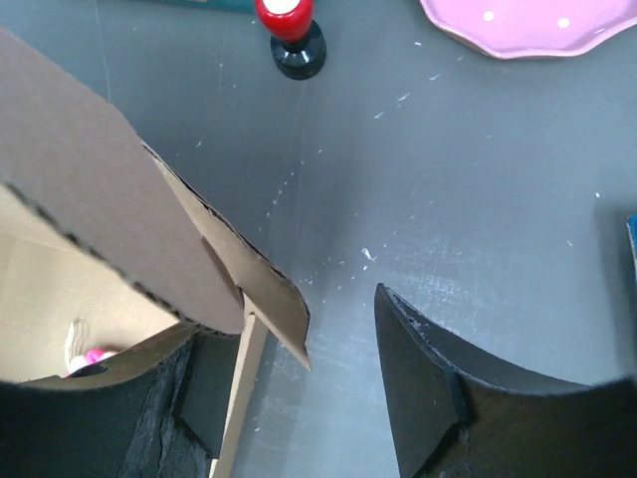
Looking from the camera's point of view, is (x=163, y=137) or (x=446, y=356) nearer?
(x=446, y=356)

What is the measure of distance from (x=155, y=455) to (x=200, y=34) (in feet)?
1.07

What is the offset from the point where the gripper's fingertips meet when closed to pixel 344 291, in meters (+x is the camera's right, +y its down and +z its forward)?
(0.024, 0.017, 0.151)

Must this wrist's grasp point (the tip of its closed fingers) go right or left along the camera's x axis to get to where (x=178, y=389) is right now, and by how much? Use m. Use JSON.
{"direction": "left", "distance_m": 0.025}

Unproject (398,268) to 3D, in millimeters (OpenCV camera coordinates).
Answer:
(61, 20, 296)

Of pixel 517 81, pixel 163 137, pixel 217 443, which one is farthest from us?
pixel 163 137

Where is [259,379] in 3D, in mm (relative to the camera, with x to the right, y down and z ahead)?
(-47, 109, 308)

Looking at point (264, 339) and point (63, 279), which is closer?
point (264, 339)

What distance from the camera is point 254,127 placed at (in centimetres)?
30.8

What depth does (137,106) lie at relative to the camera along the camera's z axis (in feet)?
1.04

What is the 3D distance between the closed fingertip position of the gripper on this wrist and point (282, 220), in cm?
16.3

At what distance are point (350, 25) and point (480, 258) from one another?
204 millimetres

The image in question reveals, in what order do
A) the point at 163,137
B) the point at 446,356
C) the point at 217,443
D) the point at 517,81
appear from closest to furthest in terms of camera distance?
the point at 446,356 → the point at 217,443 → the point at 517,81 → the point at 163,137

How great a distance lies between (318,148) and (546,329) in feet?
0.71

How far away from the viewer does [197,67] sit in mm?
313

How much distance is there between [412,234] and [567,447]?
0.26 metres

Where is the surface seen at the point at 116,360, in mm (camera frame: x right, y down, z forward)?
(-42, 25, 81)

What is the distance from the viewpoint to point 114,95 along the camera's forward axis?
32.1 centimetres

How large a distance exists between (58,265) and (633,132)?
45.9 centimetres

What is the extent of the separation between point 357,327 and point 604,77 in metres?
0.26

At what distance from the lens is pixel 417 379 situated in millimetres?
91

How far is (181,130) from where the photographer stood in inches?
12.38

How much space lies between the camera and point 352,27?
0.30 meters

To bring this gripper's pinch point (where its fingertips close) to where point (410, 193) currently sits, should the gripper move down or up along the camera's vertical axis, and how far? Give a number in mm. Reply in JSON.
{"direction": "up", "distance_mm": 57}

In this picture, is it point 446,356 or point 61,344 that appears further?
point 61,344

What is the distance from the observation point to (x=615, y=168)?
0.28 meters

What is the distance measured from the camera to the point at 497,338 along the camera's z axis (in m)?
0.29
